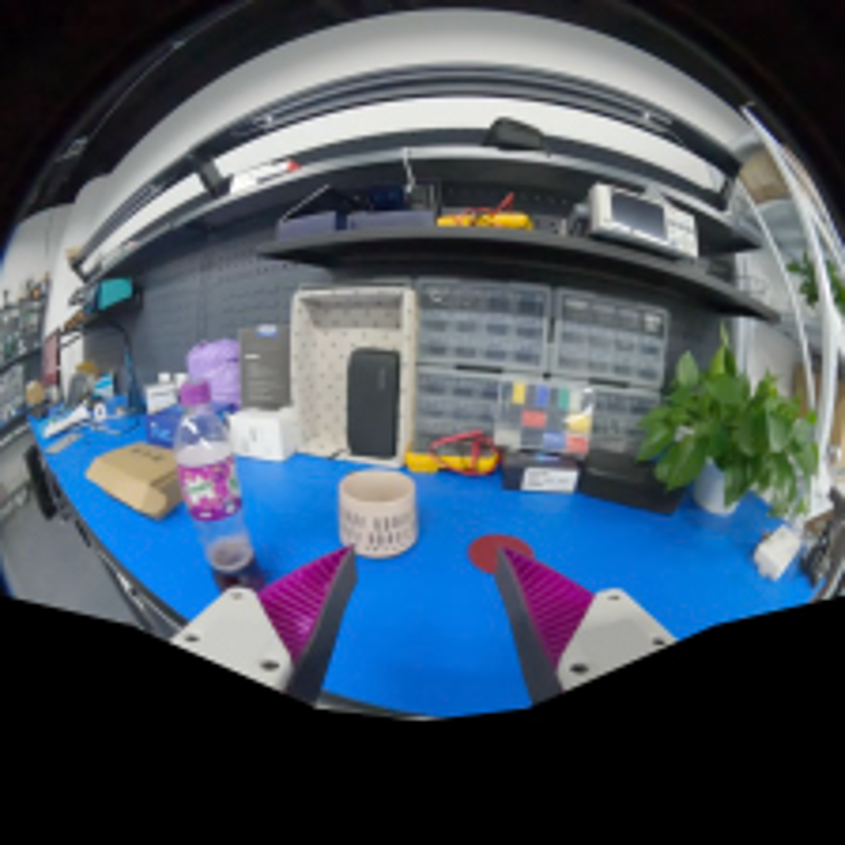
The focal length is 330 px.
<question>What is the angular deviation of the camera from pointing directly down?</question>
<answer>73°.</answer>
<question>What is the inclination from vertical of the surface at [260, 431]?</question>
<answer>2°.</answer>
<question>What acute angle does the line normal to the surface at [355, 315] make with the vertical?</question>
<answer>90°.</answer>
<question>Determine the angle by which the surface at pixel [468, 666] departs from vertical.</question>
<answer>90°.</answer>
